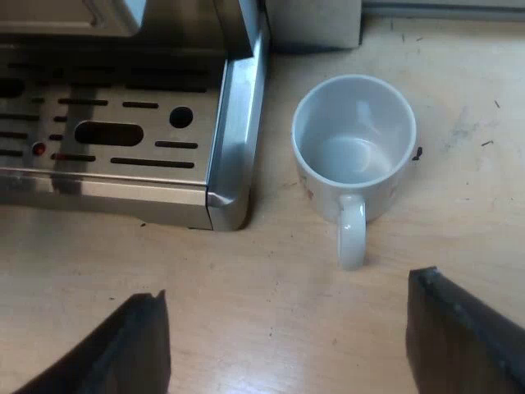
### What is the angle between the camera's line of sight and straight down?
20 degrees

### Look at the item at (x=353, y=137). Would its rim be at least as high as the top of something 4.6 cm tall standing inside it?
yes

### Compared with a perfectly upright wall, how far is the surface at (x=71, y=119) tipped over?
89 degrees

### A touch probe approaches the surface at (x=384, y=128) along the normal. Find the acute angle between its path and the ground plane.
0 degrees

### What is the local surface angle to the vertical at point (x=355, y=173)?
88 degrees

